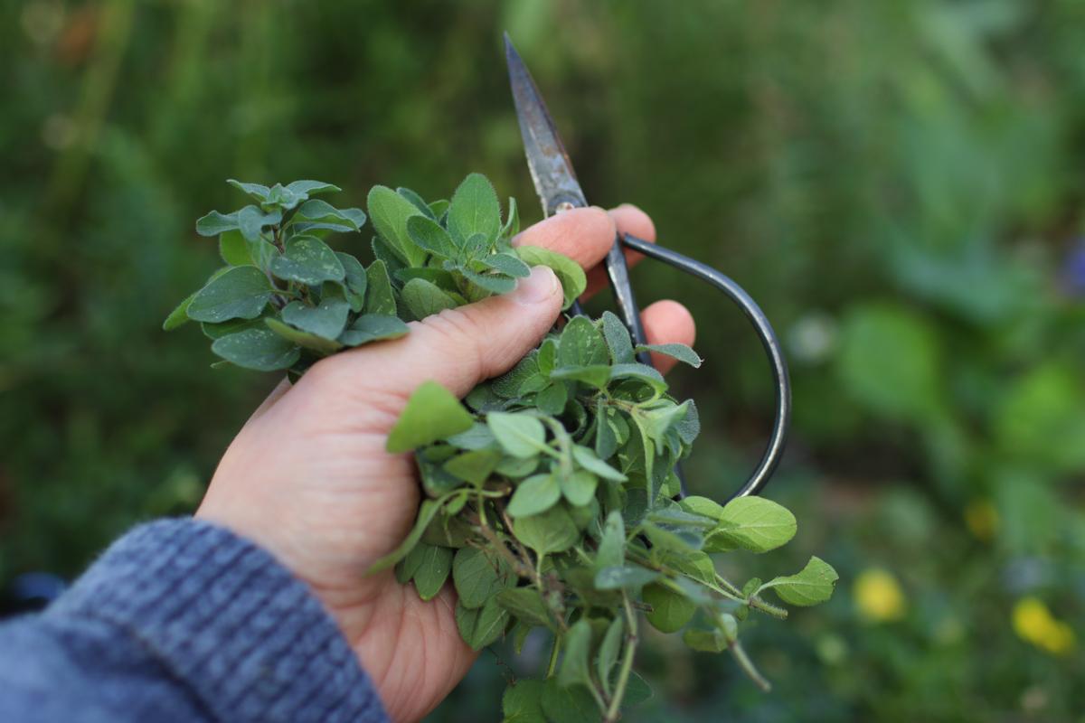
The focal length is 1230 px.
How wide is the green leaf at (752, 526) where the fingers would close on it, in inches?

0.6 in

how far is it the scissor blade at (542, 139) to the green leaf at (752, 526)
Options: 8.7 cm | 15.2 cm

15.2 cm

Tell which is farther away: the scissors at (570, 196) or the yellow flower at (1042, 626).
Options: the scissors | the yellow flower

the yellow flower

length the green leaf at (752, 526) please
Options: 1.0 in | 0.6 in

1.0 in

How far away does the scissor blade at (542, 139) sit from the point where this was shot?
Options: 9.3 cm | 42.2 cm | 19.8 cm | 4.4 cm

42.2 cm

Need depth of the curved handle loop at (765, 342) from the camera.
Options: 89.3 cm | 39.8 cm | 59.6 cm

39.8 cm

